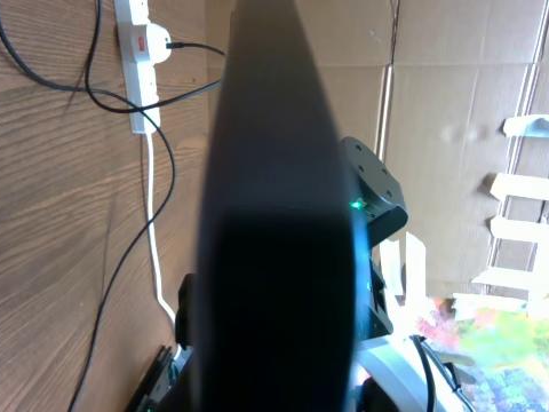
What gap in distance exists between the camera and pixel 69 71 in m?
0.389

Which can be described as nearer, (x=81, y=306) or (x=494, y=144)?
(x=81, y=306)

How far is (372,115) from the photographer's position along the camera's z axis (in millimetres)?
919

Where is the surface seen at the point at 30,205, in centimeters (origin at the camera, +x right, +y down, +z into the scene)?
(-23.7, -0.1, 33.9)

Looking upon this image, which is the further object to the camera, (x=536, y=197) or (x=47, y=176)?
(x=536, y=197)

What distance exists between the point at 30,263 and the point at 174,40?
0.514 meters

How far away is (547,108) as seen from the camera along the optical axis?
88.9 centimetres

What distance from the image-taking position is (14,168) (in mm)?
316

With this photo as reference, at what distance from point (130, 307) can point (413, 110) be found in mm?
755

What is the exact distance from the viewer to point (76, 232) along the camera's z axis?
16.28 inches

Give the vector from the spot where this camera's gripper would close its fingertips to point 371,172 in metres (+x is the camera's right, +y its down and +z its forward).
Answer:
(0.075, -0.057, 0.166)

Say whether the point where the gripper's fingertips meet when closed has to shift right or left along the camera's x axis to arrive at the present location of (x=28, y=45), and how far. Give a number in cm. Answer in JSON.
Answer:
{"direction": "left", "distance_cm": 22.2}

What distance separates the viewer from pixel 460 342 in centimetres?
108.9

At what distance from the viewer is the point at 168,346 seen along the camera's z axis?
2.374ft

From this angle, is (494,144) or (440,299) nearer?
(494,144)

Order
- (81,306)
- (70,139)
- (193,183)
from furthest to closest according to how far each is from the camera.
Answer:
(193,183)
(81,306)
(70,139)

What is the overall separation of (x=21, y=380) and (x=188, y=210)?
20.22 inches

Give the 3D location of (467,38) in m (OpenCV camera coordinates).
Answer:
(0.422, -0.370, 0.857)

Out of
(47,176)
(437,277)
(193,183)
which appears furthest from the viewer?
(437,277)

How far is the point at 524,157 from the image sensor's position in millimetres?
924

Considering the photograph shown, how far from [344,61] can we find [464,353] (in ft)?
2.848

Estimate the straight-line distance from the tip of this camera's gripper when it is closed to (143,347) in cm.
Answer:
59.5

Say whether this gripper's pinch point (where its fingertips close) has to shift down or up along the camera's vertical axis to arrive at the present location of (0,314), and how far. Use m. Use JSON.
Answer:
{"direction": "down", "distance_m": 0.062}

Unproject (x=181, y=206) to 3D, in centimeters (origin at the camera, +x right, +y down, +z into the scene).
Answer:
(-19.7, 0.1, 76.7)

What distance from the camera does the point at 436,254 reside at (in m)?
1.015

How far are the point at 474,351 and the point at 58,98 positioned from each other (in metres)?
1.189

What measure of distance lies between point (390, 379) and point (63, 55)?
0.463 meters
